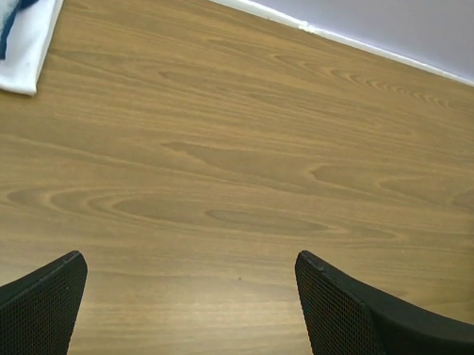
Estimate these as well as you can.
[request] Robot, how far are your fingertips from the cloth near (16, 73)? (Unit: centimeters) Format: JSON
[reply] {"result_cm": 30}
